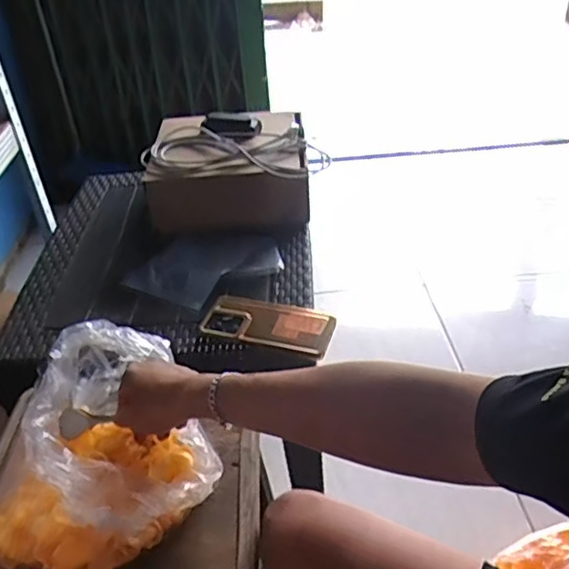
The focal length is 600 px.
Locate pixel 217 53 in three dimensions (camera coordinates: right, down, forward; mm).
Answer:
(-202, -696, 1802)

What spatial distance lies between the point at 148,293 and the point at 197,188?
183 millimetres

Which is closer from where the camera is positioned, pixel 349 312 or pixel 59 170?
pixel 349 312

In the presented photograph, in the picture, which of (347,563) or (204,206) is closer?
(347,563)

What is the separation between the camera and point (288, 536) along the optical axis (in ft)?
1.696

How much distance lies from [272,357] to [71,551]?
32.5 cm

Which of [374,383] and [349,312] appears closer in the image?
[374,383]

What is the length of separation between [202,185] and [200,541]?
53.2cm

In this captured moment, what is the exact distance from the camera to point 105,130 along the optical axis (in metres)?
1.939

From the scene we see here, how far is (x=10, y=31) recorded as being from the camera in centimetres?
171.9

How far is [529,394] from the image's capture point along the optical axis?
357mm

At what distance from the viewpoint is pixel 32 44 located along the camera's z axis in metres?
1.740

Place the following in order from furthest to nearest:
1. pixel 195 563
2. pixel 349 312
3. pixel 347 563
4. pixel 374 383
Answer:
1. pixel 349 312
2. pixel 195 563
3. pixel 347 563
4. pixel 374 383

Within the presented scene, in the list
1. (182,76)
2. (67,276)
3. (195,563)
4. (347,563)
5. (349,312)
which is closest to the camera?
(347,563)

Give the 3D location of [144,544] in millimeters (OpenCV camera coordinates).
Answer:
(-126, 234, 537)

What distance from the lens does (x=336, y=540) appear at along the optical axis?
50.8cm

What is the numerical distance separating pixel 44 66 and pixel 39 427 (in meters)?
1.560

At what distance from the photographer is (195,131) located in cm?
103.5

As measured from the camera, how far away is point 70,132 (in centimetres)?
190.1

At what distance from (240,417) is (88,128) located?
64.42 inches

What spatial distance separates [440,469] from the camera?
42.8 centimetres

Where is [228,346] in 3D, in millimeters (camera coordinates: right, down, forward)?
(-72, 80, 771)

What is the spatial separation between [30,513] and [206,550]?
0.538 ft
